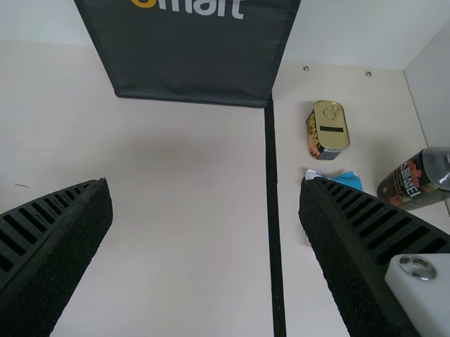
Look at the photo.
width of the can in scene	6.4 cm.
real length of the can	10.7 cm.
